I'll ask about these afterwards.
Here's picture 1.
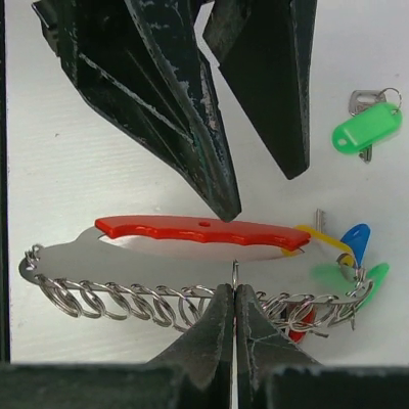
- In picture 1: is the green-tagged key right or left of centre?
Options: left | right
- right
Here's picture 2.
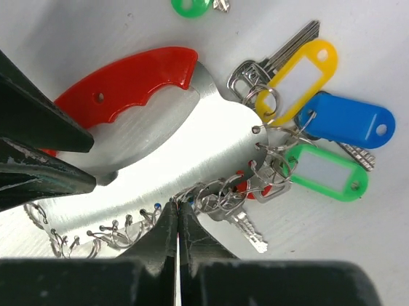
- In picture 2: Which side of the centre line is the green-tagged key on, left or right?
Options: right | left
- right
